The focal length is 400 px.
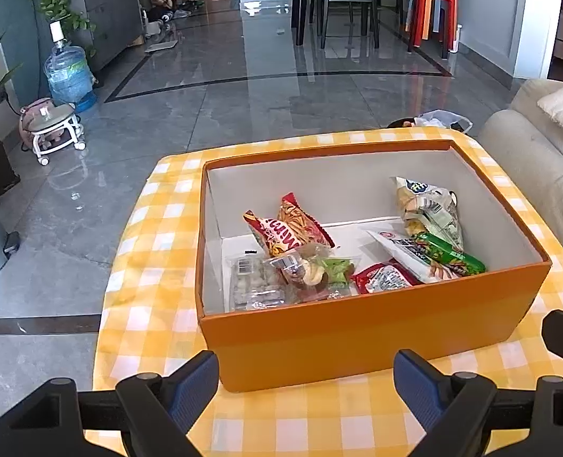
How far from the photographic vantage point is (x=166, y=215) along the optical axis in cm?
53.3

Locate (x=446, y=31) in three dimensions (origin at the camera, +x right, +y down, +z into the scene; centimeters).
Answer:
(108.2, -137.0, 230.0)

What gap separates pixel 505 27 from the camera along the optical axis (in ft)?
6.185

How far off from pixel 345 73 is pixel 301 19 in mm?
974

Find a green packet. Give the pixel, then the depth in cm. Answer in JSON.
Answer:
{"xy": [451, 254], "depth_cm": 38.5}

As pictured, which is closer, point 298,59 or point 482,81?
point 482,81

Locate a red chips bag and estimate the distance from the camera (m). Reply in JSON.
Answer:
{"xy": [288, 226], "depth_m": 0.398}

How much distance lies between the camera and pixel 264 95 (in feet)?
6.280

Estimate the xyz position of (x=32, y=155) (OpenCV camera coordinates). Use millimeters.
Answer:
(-1249, -392, 1690)

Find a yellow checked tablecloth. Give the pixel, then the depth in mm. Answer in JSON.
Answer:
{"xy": [304, 418], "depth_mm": 310}

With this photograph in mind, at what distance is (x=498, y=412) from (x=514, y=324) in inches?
11.76

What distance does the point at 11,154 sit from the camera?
1.744 metres

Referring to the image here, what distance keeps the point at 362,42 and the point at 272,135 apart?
5.210 feet

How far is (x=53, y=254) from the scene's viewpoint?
1.099 metres

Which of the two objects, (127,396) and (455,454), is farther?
(127,396)

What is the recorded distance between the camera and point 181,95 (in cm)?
200.6

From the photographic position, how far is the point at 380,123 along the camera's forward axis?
161.5 centimetres

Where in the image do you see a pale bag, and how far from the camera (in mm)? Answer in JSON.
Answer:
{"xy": [426, 210], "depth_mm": 408}

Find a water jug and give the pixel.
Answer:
(67, 72)

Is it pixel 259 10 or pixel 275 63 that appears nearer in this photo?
pixel 275 63

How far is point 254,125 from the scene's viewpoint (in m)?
1.650

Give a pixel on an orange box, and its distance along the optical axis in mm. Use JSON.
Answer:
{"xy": [357, 327], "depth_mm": 285}

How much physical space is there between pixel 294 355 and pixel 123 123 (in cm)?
181.2
